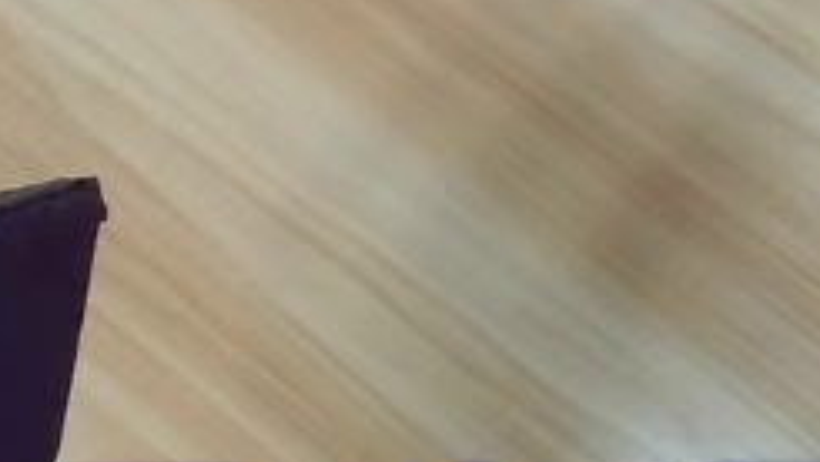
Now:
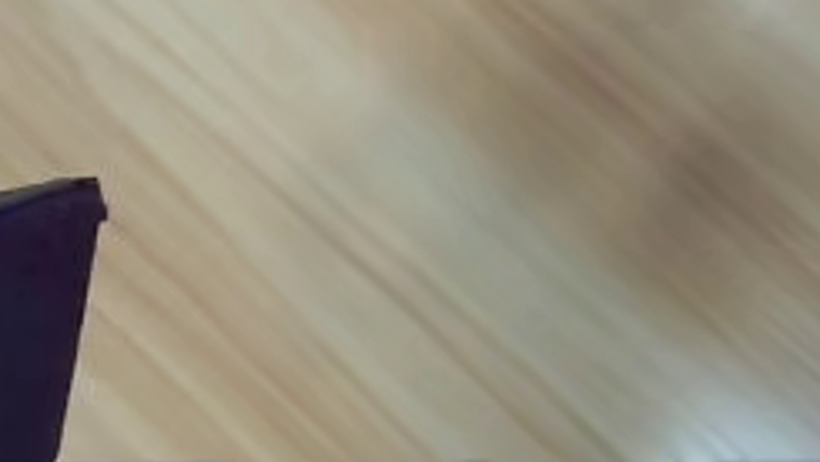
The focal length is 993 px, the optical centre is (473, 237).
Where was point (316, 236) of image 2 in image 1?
[271, 220]
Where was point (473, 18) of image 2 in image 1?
[395, 29]
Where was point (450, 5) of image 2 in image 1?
[374, 19]
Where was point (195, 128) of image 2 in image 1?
[161, 138]
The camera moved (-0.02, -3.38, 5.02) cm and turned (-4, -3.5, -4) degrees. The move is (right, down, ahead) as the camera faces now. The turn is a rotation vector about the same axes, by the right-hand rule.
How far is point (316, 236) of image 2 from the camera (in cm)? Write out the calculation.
In image 1: (271, 220)
Lens distortion: small
With the camera's turn undone = (271, 220) rotated by (4, 3.5, 4) degrees = (337, 139)
Parallax in y = 139 - 236 = -97 px
Pixels from centre = 139 - 237 = -98 px
Depth = (focal length * move down - pixels from centre * move ahead) / parallax = (993 * (-3.38) - (-98) * 5.02) / (-97) = (-3356.34 - (-491.96)) / (-97) = -2864.38 / (-97) = 29.5 cm
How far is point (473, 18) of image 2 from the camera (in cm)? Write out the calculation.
In image 1: (395, 29)
Lens distortion: small
With the camera's turn undone = (395, 29) rotated by (4, 3.5, 4) degrees = (472, -47)
Parallax in y = -47 - 18 = -65 px
Pixels from centre = -47 - 237 = -284 px
Depth = (focal length * move down - pixels from centre * move ahead) / parallax = (993 * (-3.38) - (-284) * 5.02) / (-65) = (-3356.34 - (-1425.68)) / (-65) = -1930.66 / (-65) = 29.7 cm
